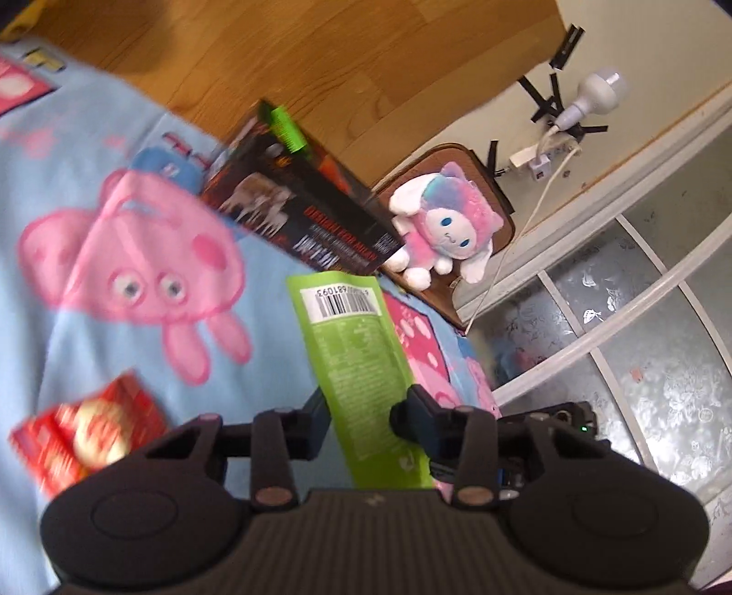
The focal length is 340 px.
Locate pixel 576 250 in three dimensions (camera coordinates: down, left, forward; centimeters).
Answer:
(-16.2, -50.5, 73.1)

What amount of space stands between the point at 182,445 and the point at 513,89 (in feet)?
2.036

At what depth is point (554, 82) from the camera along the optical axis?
439 mm

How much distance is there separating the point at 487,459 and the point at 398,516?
0.028m

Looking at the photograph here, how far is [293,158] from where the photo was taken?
24.1cm

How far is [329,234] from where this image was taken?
1.009 feet

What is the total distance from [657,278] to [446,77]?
62.1 centimetres

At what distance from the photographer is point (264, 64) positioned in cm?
32.9

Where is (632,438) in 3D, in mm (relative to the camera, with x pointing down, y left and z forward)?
(247, -519, 503)

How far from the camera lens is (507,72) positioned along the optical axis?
409 mm

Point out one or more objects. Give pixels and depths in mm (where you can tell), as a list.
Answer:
- long black printed cardboard box [311, 220]: 291 mm
- crinkled red snack wrapper [87, 435]

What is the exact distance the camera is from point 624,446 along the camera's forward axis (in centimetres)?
50.9

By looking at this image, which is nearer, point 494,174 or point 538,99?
point 538,99

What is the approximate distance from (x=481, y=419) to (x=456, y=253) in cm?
47.5

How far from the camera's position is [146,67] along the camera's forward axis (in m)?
0.239

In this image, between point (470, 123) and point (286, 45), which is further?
point (470, 123)

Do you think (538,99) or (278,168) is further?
(538,99)

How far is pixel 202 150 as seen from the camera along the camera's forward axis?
0.287 meters
